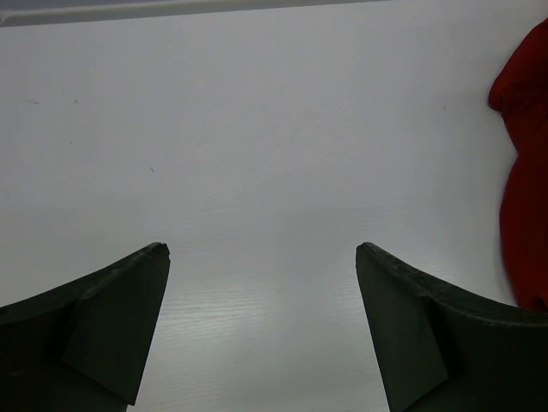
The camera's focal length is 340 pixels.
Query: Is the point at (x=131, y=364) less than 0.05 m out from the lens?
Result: no
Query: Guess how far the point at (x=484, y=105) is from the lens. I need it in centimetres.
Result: 42.2 cm
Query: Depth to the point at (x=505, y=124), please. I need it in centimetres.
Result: 41.1 cm
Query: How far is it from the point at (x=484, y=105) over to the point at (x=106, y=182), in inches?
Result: 18.5 in
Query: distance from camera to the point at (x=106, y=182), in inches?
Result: 15.1 in
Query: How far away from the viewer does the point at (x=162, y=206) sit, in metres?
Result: 0.374 m
